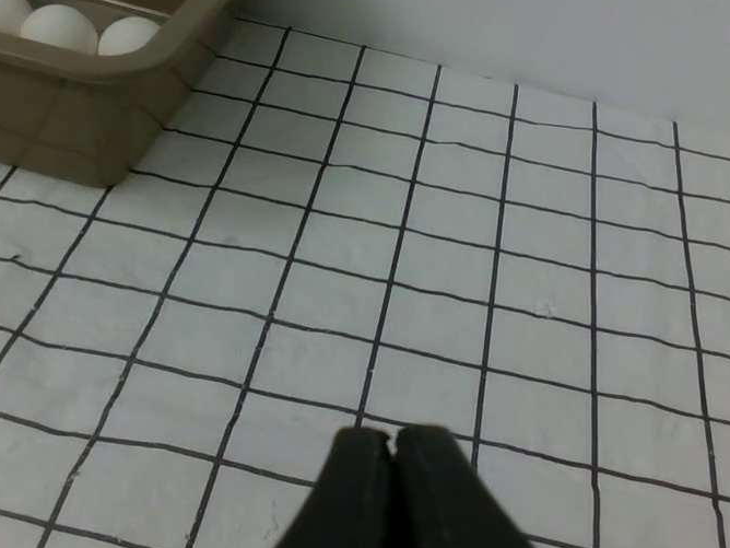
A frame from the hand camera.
Input: How far away does the surface at <404, 116> sit from the point where this was shot (centimeters)? Roughly is fine.
Output: 56 cm
Input: How far away does the surface at <63, 282> sit from the point where this was shot (centimeters)? Roughly is fine.
Output: 43 cm
Input: How far away does the surface at <106, 396> sit from the point where this was shot (centimeters)? Roughly is fine.
Output: 39 cm
Input: How far away does the surface at <79, 97> sit from the point where this was shot (centimeters)? Roughly is fine.
Output: 42 cm
Input: How far away does the surface at <353, 37> sit from the point where this was shot (centimeters)? Roughly is fine.
Output: 61 cm
Input: How far away does the surface at <133, 497> sit from the point where this was shot (centimeters)? Roughly is fine.
Output: 36 cm
Input: Find the distance between the surface at <79, 97> and the surface at <63, 282>. Use centimeters. Roughly is fine.
Output: 8 cm
Input: how far the surface at <371, 397> from the surface at <404, 116>
Use centimeters. Roughly is fine.
Output: 21 cm
